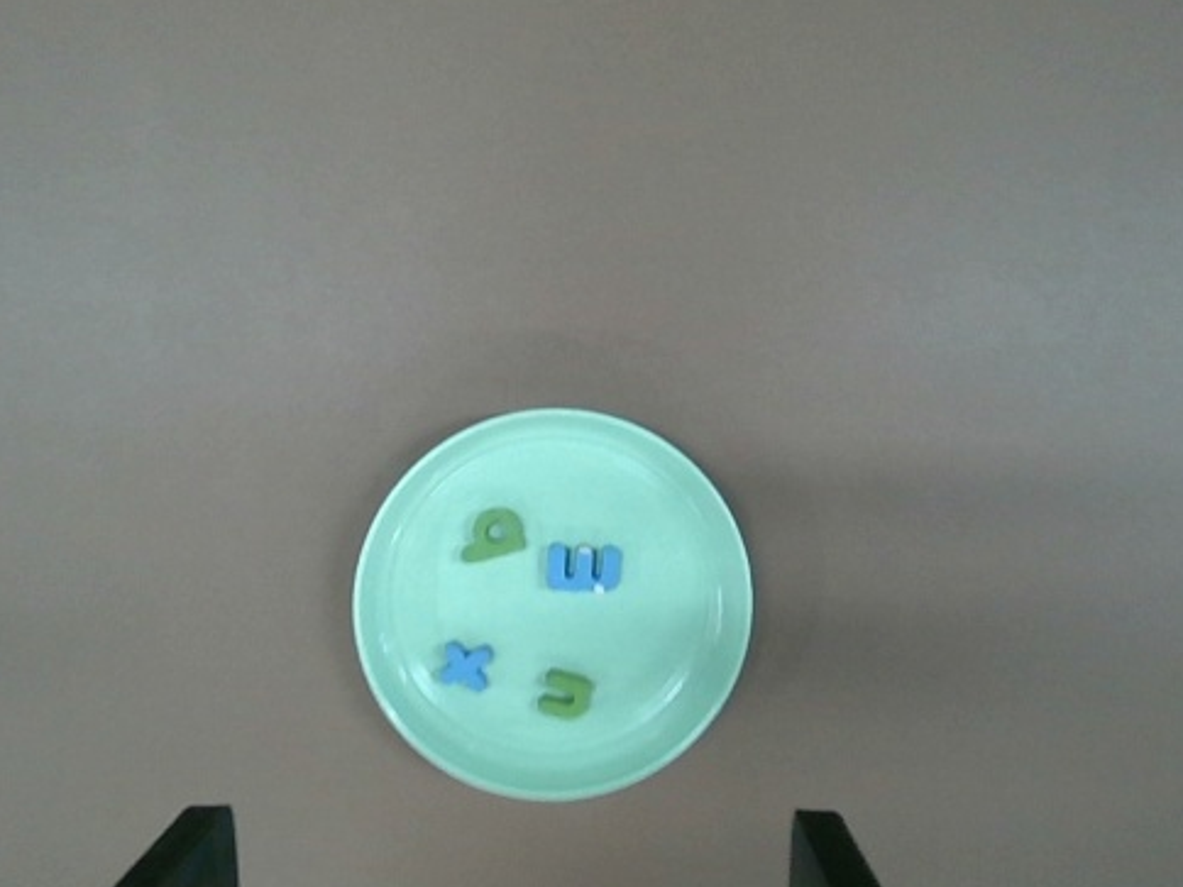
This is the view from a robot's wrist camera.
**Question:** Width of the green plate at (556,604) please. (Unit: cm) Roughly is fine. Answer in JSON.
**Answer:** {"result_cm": 20}

